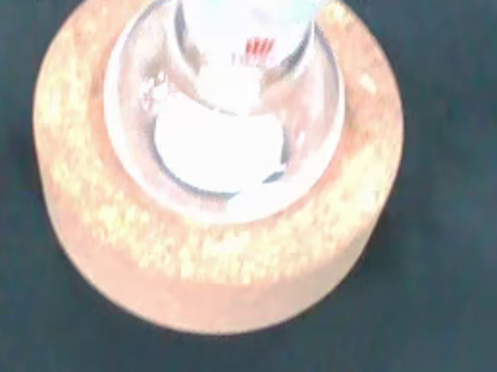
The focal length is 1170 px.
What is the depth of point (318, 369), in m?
0.262
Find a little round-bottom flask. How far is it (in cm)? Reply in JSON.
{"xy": [224, 91], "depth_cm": 22.8}
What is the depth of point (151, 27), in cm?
23.7
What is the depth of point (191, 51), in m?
0.220
